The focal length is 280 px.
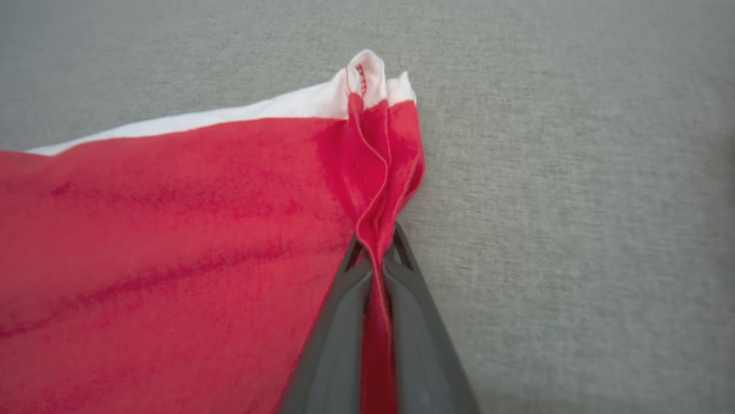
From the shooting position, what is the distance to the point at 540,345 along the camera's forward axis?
84 mm

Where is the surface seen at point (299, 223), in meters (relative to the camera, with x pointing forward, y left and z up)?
(0.102, 0.024, -0.006)

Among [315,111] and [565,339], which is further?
[315,111]

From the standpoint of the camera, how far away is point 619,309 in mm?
86

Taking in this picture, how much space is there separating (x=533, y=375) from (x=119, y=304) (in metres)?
0.137

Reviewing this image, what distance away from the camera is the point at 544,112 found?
114mm

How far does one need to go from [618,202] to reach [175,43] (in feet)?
0.725

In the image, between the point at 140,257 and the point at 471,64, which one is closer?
the point at 140,257

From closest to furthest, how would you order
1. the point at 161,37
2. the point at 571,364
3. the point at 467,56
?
the point at 571,364, the point at 467,56, the point at 161,37

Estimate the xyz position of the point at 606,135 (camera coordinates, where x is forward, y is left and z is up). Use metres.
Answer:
(0.109, -0.094, 0.028)

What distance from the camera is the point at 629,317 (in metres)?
0.085

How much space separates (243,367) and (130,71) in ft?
0.528

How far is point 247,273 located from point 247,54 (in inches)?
4.38

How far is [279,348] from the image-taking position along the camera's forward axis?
0.289 feet

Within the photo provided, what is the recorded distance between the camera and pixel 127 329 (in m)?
0.093

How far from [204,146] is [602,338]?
6.05 inches

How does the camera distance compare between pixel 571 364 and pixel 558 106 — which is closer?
pixel 571 364

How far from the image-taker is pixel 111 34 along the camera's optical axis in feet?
0.538

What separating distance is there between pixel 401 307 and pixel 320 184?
0.183ft

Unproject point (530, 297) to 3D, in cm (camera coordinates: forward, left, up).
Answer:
(9.0, -5.2, -2.9)

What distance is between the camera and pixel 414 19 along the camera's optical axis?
0.145 m

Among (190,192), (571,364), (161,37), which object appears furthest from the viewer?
(161,37)

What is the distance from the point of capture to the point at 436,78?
125mm
